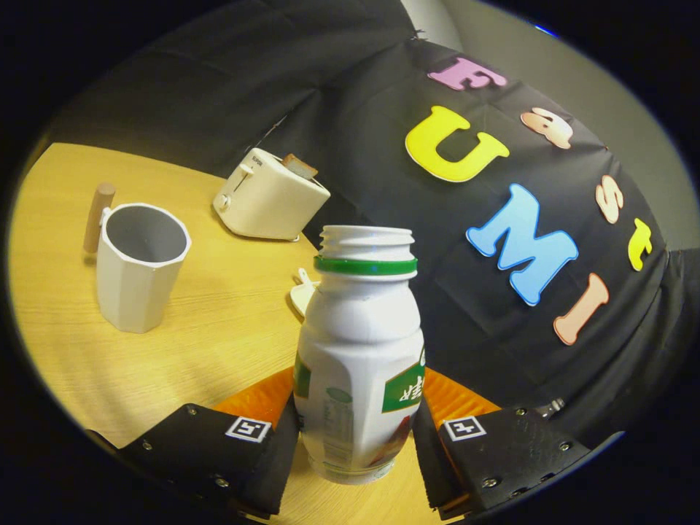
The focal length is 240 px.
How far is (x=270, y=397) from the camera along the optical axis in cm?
9.4

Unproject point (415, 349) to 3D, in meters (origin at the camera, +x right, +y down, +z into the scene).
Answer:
(0.025, 0.039, 0.084)

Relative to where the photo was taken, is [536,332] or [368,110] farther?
[368,110]

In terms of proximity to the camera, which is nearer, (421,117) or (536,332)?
(536,332)

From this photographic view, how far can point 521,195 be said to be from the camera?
0.563m

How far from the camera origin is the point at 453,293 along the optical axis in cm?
63.9

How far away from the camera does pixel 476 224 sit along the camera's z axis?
0.616 metres

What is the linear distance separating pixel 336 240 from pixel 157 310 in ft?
0.669

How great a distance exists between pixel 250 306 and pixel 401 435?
12.18 inches

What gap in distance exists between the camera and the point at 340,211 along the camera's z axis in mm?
749

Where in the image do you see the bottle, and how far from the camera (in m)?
(359, 364), 0.076 m

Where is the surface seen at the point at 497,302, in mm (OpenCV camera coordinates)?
(430, 132, 594)

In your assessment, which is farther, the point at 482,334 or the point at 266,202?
the point at 482,334

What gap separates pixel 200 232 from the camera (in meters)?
0.400

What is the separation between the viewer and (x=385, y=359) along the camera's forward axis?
7.7 cm

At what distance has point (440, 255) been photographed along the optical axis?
0.652 metres

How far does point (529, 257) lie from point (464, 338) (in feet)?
1.124

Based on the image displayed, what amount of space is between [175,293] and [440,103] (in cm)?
97.4
